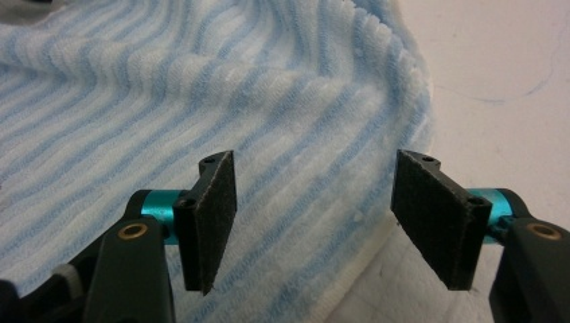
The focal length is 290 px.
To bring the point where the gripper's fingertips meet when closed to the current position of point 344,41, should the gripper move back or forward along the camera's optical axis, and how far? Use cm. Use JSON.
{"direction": "forward", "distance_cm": 2.8}

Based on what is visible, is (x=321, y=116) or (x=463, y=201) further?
(x=321, y=116)

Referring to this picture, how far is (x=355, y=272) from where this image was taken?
0.103m

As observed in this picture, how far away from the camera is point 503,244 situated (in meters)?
0.066

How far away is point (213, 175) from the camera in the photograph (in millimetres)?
80

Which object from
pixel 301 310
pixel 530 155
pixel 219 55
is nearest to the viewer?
pixel 301 310

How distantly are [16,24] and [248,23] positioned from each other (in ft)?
0.512

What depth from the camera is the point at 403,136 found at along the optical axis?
0.108m

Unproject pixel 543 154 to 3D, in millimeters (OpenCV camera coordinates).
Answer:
(109, -3, 123)

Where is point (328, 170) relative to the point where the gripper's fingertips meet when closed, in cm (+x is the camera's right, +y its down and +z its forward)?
(1.0, -0.3, 1.2)

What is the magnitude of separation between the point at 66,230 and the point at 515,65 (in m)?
0.224

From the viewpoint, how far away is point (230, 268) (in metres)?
0.106

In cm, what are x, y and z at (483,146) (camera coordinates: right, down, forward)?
(8.7, -0.7, 12.6)

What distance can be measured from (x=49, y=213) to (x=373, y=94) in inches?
5.67

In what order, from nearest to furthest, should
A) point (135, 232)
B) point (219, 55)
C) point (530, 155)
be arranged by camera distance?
1. point (135, 232)
2. point (530, 155)
3. point (219, 55)

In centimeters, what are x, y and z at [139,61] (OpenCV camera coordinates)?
(-7.6, -5.2, 15.2)

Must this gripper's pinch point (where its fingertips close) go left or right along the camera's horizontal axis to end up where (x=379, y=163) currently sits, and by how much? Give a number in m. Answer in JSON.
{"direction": "right", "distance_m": 0.026}

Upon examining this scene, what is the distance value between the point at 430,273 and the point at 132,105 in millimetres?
154

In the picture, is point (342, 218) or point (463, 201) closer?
point (463, 201)

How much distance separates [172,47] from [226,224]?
0.127 meters

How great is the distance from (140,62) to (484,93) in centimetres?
17.4

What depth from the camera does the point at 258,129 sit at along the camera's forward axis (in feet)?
0.451

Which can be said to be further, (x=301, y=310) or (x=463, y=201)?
(x=301, y=310)

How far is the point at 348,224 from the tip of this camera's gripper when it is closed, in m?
0.024

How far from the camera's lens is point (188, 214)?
0.214 feet

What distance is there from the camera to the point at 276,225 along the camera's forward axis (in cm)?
11.4

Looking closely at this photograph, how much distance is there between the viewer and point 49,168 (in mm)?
134
